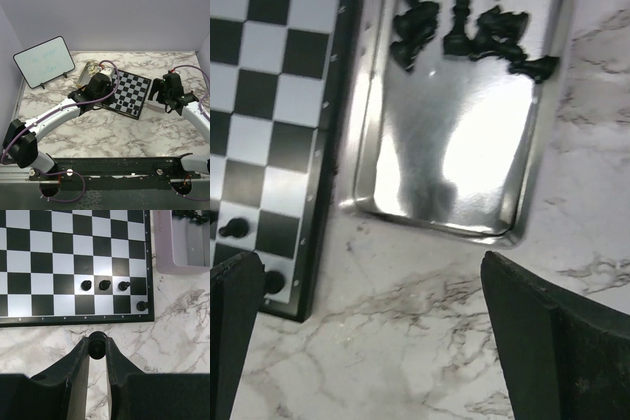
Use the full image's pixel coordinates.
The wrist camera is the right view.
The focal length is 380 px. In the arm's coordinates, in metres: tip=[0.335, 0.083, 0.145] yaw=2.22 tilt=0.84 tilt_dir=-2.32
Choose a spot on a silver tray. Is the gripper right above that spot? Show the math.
Silver tray: pixel (448, 157)
Going straight down, the gripper lands at: (408, 230)
Offset right in the image ≈ 0.027 m
Offset up in the image ≈ 0.051 m
Image right, in the arm's axes = (cos(yaw), sin(yaw)) = (cos(2.22), sin(2.22)) = (-0.605, 0.797)
Image up, in the arm's axes = (-sin(yaw), cos(yaw)) = (-0.797, -0.605)
Move = offset right × image right + offset up × image up = 0.027 × (-0.605, 0.797) + 0.051 × (-0.797, -0.605) = (-0.057, -0.009) m
Goal = tip + move = (0.335, 0.083) + (-0.057, -0.009) = (0.278, 0.074) m
Length of the move = √((-0.057)² + (-0.009)²) = 0.058 m
Lined up (within 0.02 m)? 0.058 ≥ 0.02, so no
